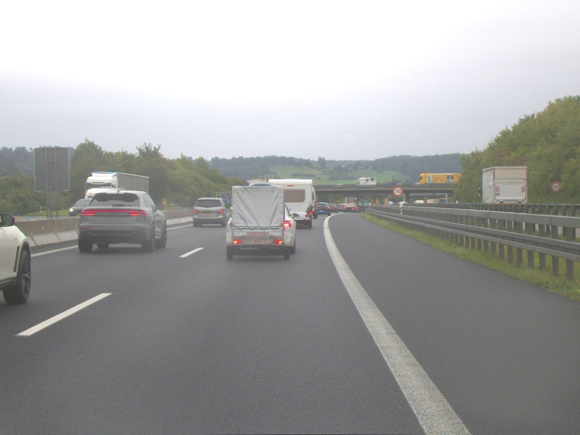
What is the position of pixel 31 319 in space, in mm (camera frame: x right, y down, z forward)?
(-3219, 1258, 15524)

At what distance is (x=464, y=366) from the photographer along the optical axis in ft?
37.3

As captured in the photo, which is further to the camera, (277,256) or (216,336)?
(277,256)

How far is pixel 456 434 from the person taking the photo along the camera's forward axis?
26.3 feet

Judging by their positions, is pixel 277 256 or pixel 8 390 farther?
pixel 277 256

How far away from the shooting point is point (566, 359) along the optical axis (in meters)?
11.7

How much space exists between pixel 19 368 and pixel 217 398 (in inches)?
99.9

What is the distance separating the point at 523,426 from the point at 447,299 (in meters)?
10.3

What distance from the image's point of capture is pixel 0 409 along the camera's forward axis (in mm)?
8995

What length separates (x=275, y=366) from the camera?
11.2 meters

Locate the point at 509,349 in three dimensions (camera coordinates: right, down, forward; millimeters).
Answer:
(2164, 1299, 12248)

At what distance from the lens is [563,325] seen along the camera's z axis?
49.8ft

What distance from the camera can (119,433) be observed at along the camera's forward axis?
318 inches

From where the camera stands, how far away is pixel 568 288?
68.3 feet

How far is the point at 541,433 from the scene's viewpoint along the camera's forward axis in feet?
26.2

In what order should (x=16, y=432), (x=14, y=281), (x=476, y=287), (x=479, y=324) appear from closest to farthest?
(x=16, y=432)
(x=479, y=324)
(x=14, y=281)
(x=476, y=287)

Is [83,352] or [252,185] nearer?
[83,352]

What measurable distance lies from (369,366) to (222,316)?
15.5ft

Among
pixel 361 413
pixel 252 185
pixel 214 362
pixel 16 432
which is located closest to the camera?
pixel 16 432

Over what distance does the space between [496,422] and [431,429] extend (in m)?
0.58

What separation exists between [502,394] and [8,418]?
12.3ft

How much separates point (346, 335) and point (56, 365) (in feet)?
12.2

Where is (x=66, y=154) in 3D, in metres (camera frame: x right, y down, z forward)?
(-8.35, -2.32, 46.57)
